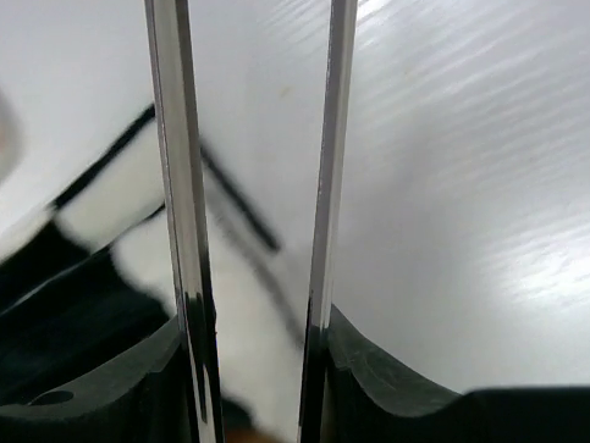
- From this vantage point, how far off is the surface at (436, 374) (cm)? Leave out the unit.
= 22.4
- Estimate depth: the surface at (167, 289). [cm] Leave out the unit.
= 22.9
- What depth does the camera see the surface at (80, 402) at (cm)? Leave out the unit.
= 6.8
